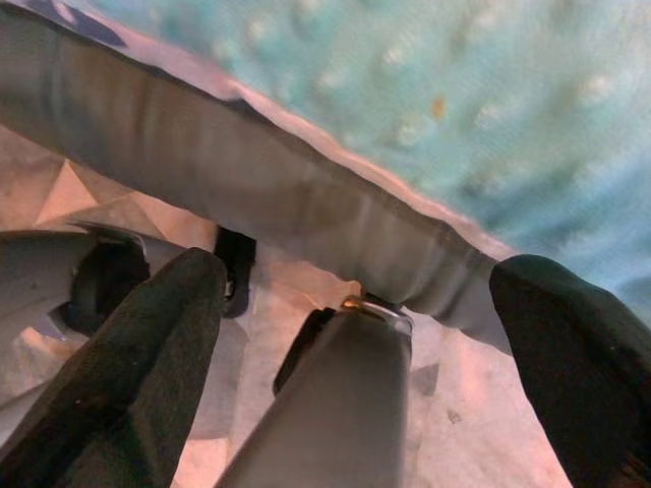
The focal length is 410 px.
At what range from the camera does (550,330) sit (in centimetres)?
7.7

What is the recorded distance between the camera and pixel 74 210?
0.787 meters

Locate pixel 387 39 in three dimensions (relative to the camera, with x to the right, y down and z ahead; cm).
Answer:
(1.6, -5.0, 10.3)

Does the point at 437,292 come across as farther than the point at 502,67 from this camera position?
Yes

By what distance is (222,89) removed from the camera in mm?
153

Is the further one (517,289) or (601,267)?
(601,267)

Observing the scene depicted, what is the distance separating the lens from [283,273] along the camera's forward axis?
27.03 inches

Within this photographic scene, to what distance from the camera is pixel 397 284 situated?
22.3 cm

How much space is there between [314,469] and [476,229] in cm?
9.5

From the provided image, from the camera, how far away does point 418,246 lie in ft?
0.665

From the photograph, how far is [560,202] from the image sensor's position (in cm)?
10.9

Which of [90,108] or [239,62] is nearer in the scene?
[239,62]

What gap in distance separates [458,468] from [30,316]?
643 mm

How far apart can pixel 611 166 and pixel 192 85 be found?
0.555ft

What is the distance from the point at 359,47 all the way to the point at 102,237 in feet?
1.198

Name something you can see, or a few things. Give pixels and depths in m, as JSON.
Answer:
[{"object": "pillow", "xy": [458, 92], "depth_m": 0.105}]

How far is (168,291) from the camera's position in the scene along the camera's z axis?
0.079 meters

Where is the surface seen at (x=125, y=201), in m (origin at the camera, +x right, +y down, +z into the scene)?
(-0.362, -0.072, 0.753)
